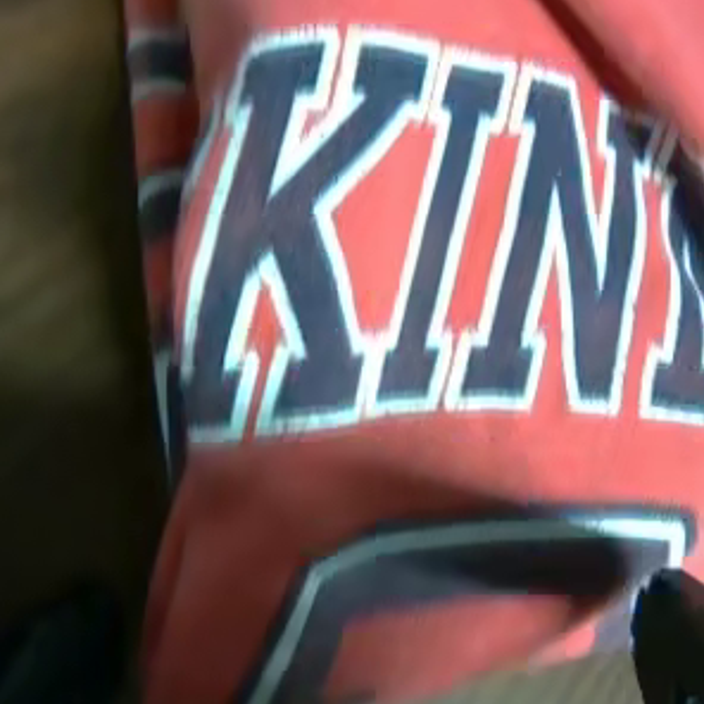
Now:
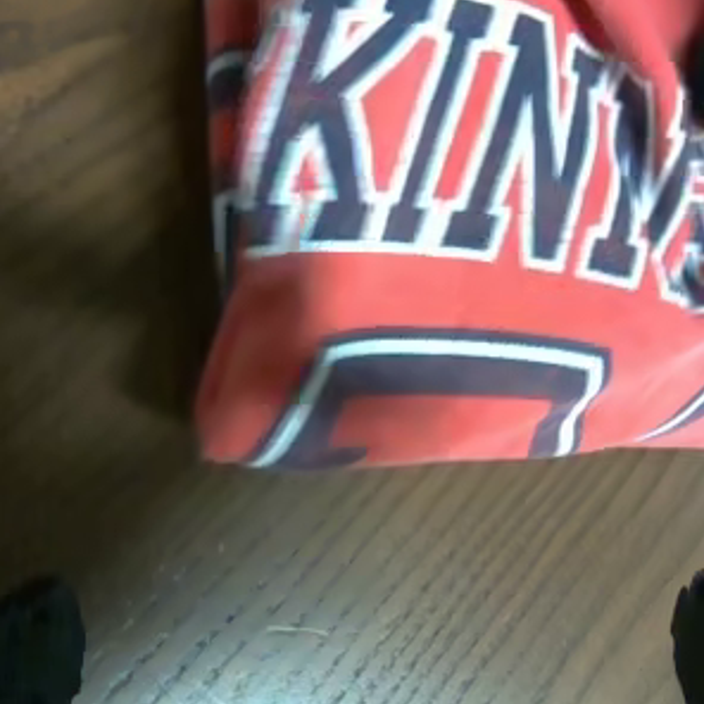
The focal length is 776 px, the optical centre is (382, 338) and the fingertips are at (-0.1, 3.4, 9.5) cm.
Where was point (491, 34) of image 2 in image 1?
[500, 109]
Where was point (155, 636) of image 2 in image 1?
out of view
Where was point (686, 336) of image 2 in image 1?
out of view
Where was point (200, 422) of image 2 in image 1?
[145, 688]
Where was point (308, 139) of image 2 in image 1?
[260, 276]
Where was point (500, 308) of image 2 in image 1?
[545, 471]
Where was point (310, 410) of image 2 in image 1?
[294, 652]
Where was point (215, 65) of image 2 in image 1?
[146, 188]
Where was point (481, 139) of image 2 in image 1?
[500, 247]
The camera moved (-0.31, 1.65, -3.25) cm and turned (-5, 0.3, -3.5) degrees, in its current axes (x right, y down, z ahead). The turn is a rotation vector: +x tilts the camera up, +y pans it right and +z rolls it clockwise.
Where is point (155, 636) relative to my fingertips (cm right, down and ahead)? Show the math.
Same point in image 1: out of view, so can't triangulate
Depth by eye: about 12.5 cm
Right of the camera = (x - centre x) * depth / focal length = (155 - 382) * 12.5 / 776 = -3.7 cm
Down from the camera = (y - centre y) * depth / focal length = (636 - 338) * 12.5 / 776 = 4.8 cm
From the fingertips = (right, down, depth) - fingertips = (-3.7, 4.8, 12.5) - (-0.1, 3.4, 9.5) = (-3.6, 1.4, 3.0) cm
Between the fingers? no
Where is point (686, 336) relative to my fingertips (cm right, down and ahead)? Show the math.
Same point in image 1: out of view, so can't triangulate
Depth by eye: about 14.8 cm
Right of the camera = (x - centre x) * depth / focal length = (686 - 382) * 14.8 / 776 = 5.8 cm
Down from the camera = (y - centre y) * depth / focal length = (336 - 338) * 14.8 / 776 = 0.0 cm
From the fingertips = (right, down, depth) - fingertips = (5.8, 0.0, 14.8) - (-0.1, 3.4, 9.5) = (5.9, -3.4, 5.3) cm
Between the fingers? no
